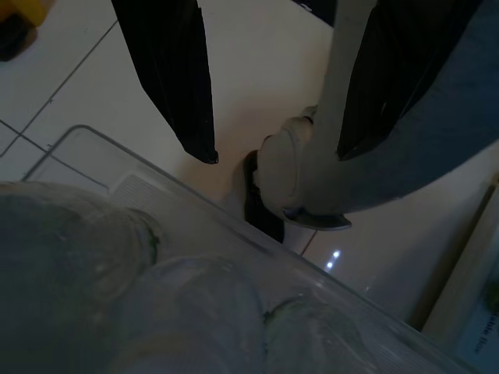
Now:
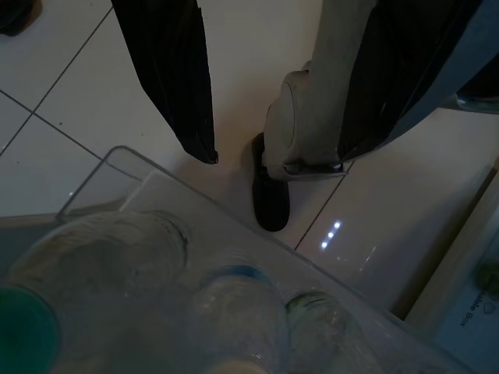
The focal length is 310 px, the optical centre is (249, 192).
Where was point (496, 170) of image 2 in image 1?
[494, 186]
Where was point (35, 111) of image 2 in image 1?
[23, 133]
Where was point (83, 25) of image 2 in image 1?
[76, 50]
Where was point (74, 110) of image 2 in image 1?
[63, 131]
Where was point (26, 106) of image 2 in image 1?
[13, 127]
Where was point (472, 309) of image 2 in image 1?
[485, 333]
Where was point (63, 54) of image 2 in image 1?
[55, 77]
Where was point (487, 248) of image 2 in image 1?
[493, 266]
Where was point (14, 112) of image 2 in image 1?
[1, 134]
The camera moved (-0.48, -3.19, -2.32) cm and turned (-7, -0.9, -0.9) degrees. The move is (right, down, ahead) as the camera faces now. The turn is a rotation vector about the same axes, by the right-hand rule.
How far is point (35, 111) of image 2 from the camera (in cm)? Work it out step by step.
Match in image 1: (23, 133)
Lens distortion: small
Corrected for the turn = (23, 133) rotated by (7, 0.9, 0.9) degrees = (25, 90)
Parallax in y = 90 - 111 = -21 px
Pixels from centre = 90 - 192 = -102 px
Depth = (focal length × move down - pixels from centre × move ahead) / parallax = (310 × (-3.19) - (-102) × (-2.32)) / (-21) = (-988.9 - 236.64) / (-21) = -1225.54 / (-21) = 58.4 cm
